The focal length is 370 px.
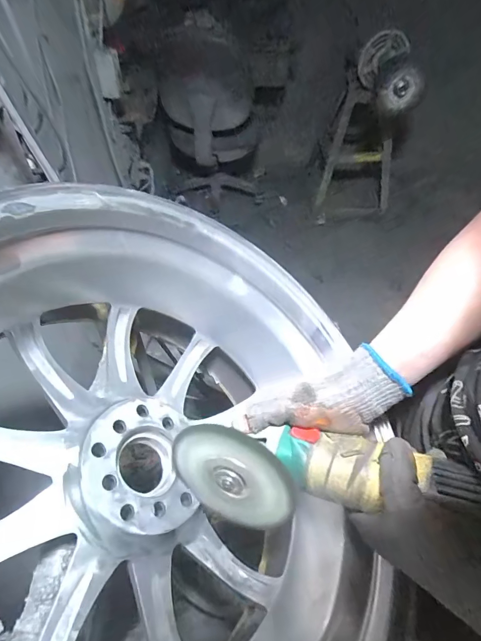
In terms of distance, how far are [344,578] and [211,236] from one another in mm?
393

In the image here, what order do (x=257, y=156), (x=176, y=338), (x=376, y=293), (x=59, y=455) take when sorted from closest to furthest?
(x=59, y=455) < (x=176, y=338) < (x=257, y=156) < (x=376, y=293)

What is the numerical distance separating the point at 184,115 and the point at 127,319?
1280 mm

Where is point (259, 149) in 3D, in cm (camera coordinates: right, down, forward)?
(8.2, -77.6, 178.4)

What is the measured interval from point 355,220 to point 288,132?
1.717ft

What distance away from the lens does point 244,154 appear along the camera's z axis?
173.4 centimetres

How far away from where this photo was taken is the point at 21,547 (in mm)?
308

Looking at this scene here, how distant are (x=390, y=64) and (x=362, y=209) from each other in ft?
1.90

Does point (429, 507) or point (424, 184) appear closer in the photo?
point (429, 507)

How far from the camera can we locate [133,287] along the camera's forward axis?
44.7 centimetres

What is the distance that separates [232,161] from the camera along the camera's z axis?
1.72 metres

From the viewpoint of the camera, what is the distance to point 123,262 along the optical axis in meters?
0.42

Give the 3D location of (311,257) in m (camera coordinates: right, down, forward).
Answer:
(0.357, -0.312, 1.946)

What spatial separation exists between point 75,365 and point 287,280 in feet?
2.26

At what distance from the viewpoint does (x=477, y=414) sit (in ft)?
1.03

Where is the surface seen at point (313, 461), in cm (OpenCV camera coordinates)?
(6.9, 13.4, 34.5)

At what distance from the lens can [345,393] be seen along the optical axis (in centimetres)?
36.0

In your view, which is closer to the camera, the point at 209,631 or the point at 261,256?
the point at 261,256

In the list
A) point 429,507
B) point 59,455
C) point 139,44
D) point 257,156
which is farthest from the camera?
point 257,156

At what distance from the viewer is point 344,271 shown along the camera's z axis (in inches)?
77.71

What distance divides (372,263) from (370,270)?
0.04 metres

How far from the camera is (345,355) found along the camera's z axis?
19.13 inches

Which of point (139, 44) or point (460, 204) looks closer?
point (139, 44)
